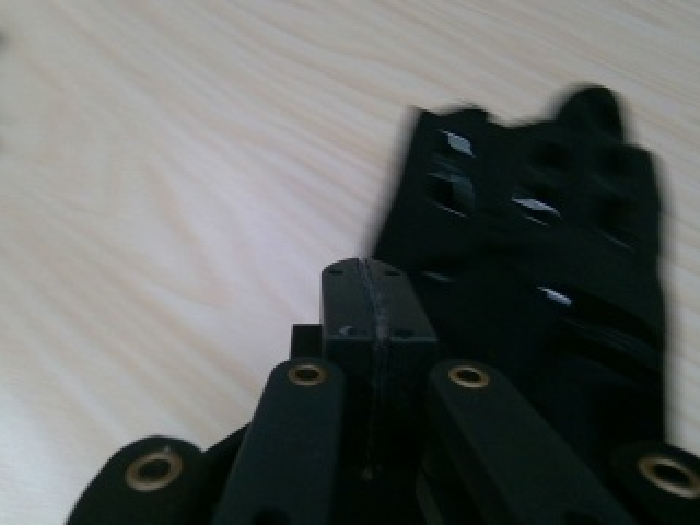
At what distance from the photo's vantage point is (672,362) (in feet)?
0.509

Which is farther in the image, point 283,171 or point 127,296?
point 283,171

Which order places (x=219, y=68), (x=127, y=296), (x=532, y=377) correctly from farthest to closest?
(x=219, y=68)
(x=127, y=296)
(x=532, y=377)

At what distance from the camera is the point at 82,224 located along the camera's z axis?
0.165m

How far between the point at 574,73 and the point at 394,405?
0.201 metres

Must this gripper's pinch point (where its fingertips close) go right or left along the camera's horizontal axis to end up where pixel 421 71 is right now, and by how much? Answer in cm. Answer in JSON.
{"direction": "right", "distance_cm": 3.2}

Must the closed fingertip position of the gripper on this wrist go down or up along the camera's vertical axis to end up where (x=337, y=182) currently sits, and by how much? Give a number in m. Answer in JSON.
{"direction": "up", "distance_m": 0.037}

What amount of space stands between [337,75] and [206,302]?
120 mm

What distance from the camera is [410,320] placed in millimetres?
81

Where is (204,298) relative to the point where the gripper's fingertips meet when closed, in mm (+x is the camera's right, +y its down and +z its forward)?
(-48, 6, 42)

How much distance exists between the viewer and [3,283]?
0.152 m

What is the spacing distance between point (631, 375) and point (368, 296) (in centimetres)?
8.1

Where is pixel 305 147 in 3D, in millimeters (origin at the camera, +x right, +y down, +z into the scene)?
(-18, -46, 190)

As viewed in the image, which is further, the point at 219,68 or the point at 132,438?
the point at 219,68

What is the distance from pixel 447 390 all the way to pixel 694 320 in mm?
138

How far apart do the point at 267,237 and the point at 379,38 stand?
0.119 metres

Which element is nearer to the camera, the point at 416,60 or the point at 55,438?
the point at 55,438

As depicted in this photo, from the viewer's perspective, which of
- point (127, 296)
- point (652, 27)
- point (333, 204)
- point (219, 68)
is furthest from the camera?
point (652, 27)

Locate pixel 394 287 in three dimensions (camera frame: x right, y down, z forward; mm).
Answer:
(8, 5, 93)

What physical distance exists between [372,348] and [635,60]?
0.737ft

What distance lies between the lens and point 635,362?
0.129m

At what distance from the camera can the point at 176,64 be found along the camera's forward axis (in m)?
0.208

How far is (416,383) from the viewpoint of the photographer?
0.254 ft

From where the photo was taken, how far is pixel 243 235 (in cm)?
16.8

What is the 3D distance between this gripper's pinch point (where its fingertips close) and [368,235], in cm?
6.3

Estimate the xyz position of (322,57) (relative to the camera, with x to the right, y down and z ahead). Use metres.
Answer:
(-0.013, -0.093, 0.216)

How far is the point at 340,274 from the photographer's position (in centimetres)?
10.1
